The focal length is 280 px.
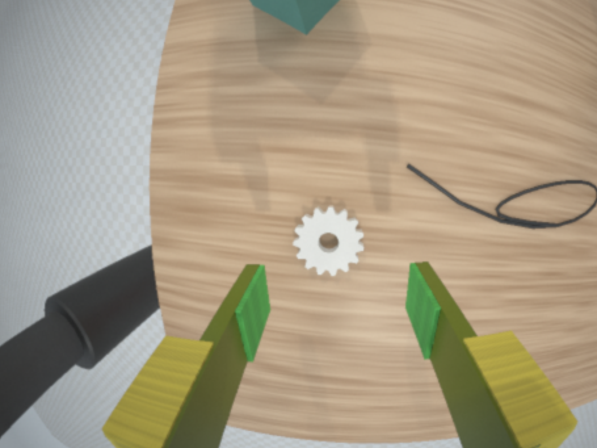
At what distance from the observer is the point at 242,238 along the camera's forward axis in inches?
7.13

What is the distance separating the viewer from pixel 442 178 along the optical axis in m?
0.153

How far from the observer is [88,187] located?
4.015 feet

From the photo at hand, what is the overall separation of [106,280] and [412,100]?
1.152ft

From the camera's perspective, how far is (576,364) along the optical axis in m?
0.161

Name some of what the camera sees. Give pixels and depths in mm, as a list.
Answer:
- gear (328, 254): 166 mm

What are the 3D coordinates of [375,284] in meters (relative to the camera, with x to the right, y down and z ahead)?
(0.049, 0.039, 0.174)

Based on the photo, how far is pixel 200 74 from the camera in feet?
0.535

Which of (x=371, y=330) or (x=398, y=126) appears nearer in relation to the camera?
(x=398, y=126)

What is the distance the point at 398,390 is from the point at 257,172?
196 millimetres

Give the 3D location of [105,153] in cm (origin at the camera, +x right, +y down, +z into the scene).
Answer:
(-97.9, -34.2, 116.5)

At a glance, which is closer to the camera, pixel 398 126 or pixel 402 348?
pixel 398 126

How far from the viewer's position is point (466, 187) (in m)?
0.152

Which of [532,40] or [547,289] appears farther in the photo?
[547,289]

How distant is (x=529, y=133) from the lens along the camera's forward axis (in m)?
0.135

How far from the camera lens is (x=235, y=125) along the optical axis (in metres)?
0.167

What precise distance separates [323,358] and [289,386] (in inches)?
1.73

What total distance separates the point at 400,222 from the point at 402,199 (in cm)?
1.5
